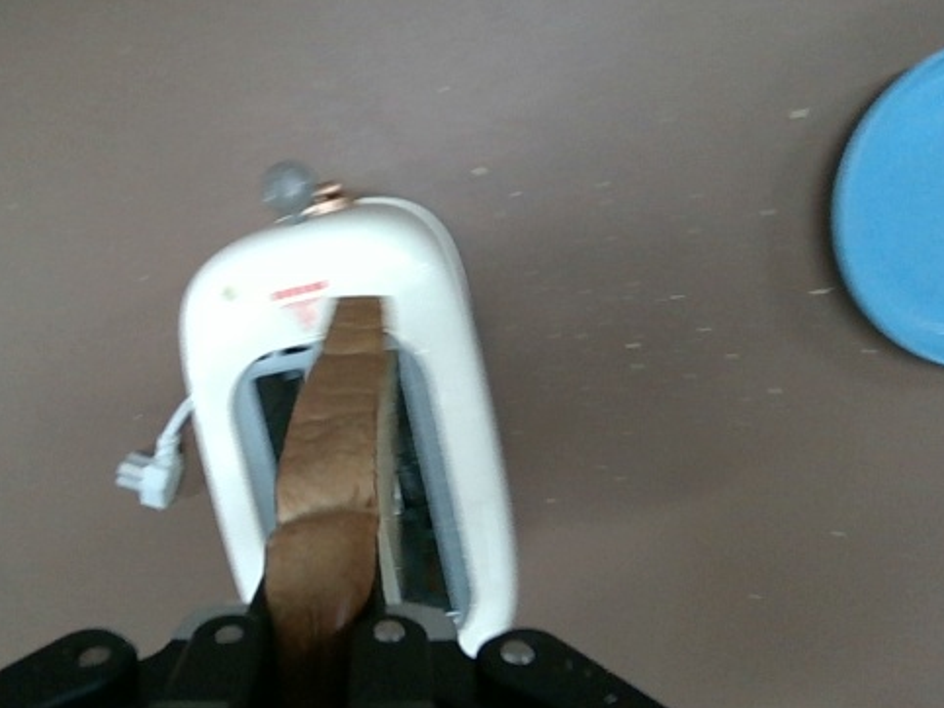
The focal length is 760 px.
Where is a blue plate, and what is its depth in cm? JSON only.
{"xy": [911, 200], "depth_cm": 45.1}
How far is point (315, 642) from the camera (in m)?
0.122
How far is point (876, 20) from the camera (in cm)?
44.8
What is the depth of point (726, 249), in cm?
47.0
